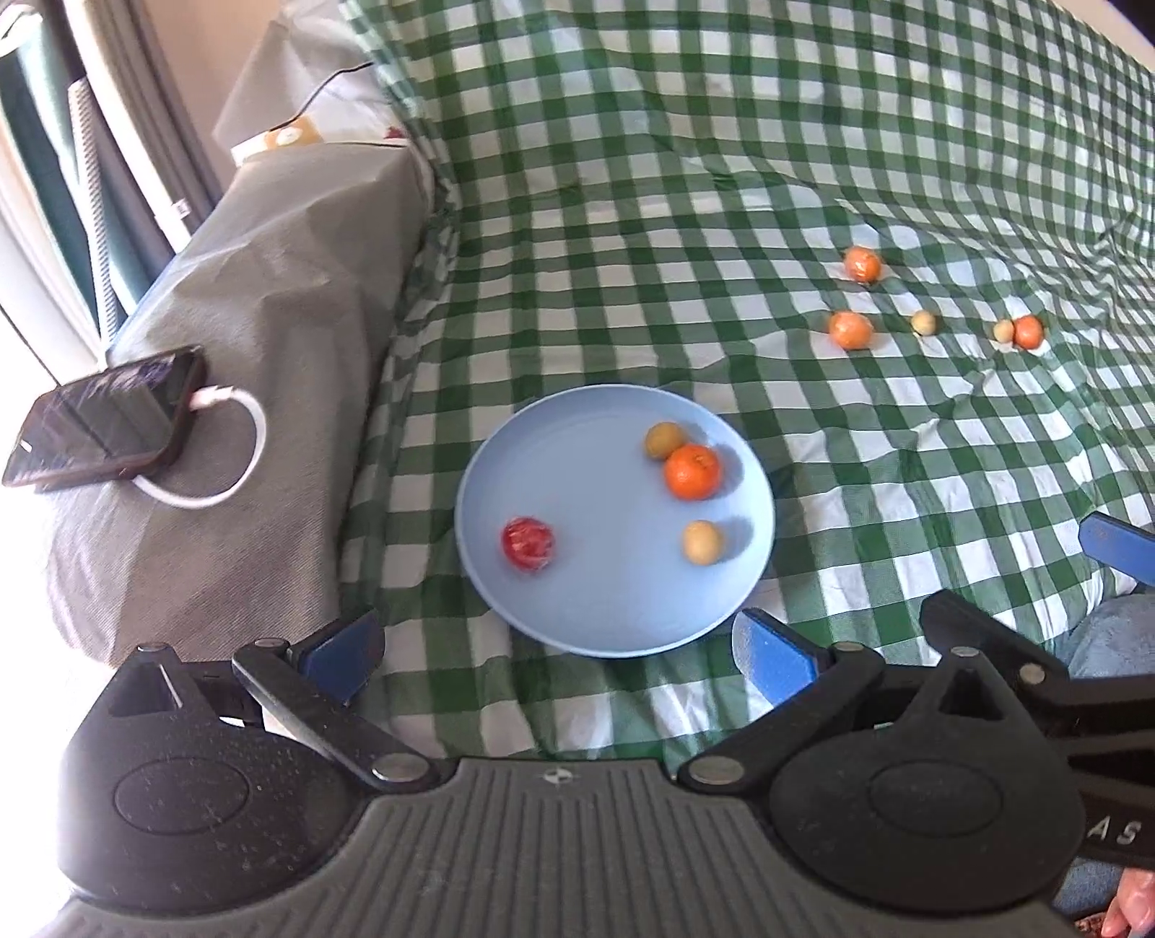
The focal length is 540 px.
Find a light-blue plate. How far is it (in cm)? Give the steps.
Pixel: (577, 614)
Endpoints: (454, 521), (775, 521)
Apparent size = 775 - 454 = 321 px
Physical size ~ 19.9 cm
Depth = focal length * physical size / apparent size = 540 * 19.9 / 321 = 33.5 cm
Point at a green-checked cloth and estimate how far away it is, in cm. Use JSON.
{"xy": [650, 216], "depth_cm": 54.5}
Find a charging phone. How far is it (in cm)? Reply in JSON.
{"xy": [100, 426], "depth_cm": 20.7}
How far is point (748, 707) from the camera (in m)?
0.278
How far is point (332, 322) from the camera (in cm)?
33.3
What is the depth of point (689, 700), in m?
0.283
